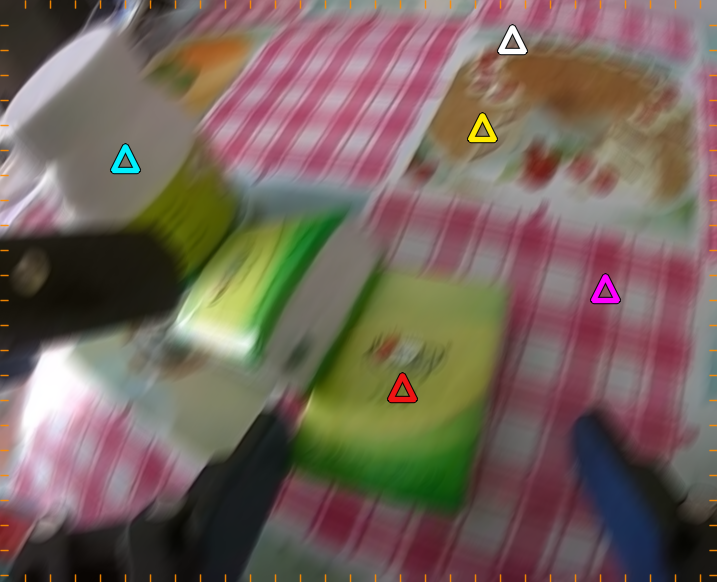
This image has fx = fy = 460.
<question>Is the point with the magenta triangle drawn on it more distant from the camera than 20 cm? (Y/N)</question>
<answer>N</answer>
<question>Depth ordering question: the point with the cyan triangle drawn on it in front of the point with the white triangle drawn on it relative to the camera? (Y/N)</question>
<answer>Y</answer>
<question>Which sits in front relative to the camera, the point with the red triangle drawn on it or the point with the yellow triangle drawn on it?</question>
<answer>For the point with the red triangle drawn on it versus the point with the yellow triangle drawn on it, closer to the camera is the point with the red triangle drawn on it.</answer>
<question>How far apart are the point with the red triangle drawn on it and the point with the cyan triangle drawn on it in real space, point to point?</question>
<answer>Measured in 3D, the distance from the point with the red triangle drawn on it to the point with the cyan triangle drawn on it is 10.0 cm.</answer>
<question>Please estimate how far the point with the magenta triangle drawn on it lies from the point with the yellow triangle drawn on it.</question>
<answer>Going straight from the point with the magenta triangle drawn on it to the point with the yellow triangle drawn on it covers 8.5 cm.</answer>
